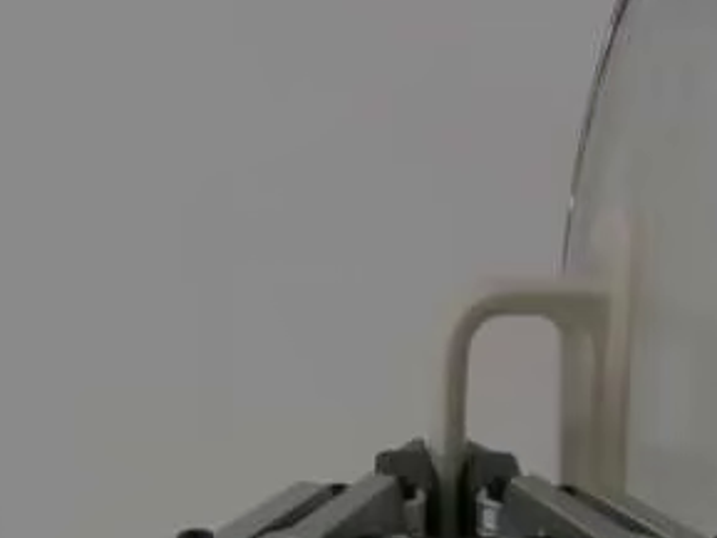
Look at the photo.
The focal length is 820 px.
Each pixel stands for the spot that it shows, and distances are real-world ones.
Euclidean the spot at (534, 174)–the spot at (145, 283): 26.7 centimetres
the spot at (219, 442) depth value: 54.0 centimetres
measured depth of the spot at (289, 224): 54.0 centimetres
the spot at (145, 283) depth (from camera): 54.4 centimetres
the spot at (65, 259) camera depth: 54.8 centimetres
